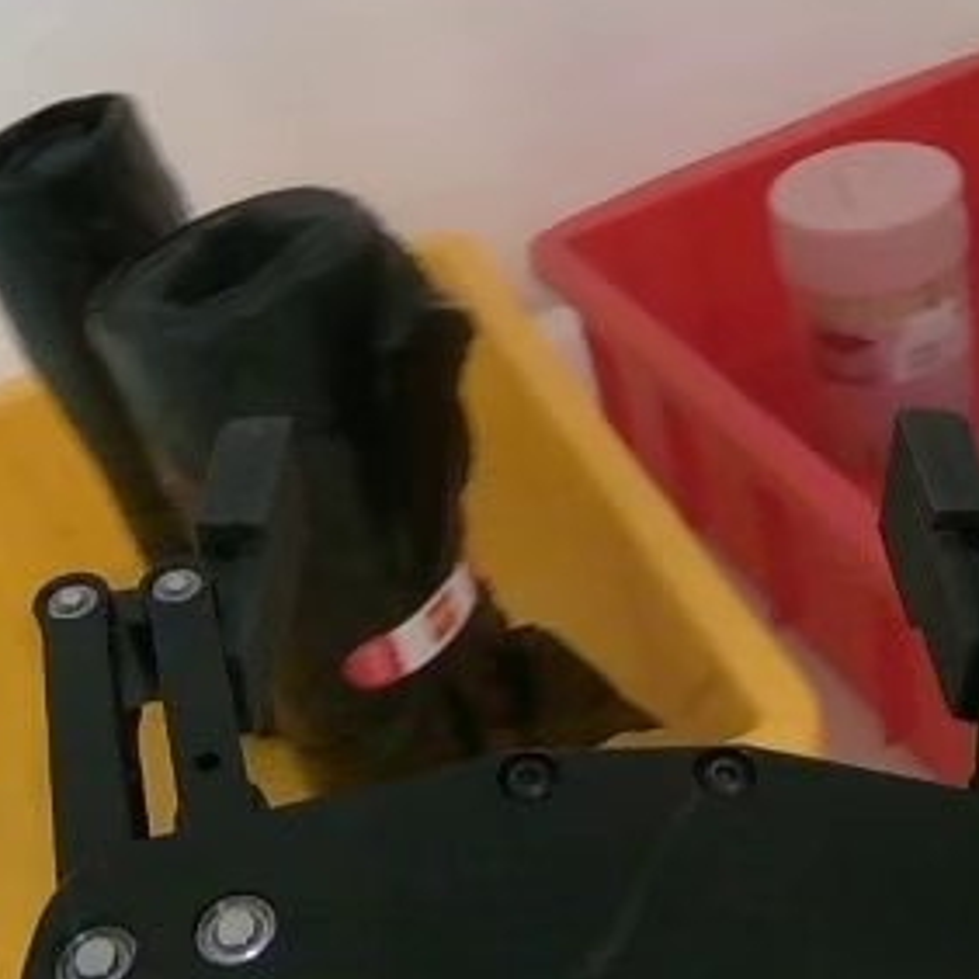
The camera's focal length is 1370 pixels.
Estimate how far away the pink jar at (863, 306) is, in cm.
35.3
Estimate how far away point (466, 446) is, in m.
0.231
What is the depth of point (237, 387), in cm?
19.8
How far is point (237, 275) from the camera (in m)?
0.214
